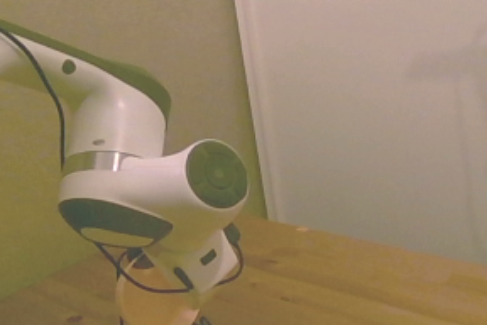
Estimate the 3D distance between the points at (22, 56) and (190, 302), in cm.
37.3
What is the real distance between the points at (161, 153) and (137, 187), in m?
0.07
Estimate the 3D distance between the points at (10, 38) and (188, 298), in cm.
38.7
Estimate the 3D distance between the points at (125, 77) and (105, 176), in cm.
10.8
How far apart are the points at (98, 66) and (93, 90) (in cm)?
2.4
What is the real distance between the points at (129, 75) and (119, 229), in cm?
15.5
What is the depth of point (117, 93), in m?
0.65
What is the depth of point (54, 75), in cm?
61.1
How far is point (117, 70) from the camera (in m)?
0.66
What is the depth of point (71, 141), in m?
0.65
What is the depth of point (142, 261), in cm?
86.5
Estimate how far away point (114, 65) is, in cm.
65.9
